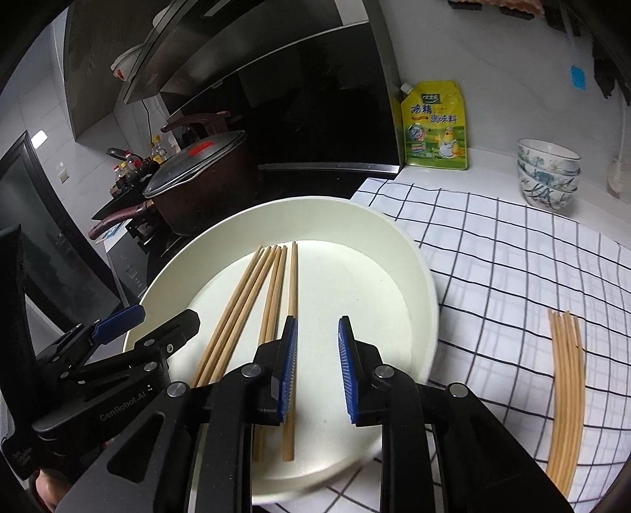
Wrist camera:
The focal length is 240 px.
The point at (194, 377) has a depth from the camera of 20.2 cm.
The point at (460, 293) has a depth from the camera of 21.7 cm.
The point at (254, 197) has a depth from the camera of 35.4 cm.
The point at (119, 184) has a depth from the camera of 86.7 cm.
The point at (114, 262) has a depth from the camera of 57.4 cm.
The point at (314, 173) has a depth from the camera of 51.4 cm.
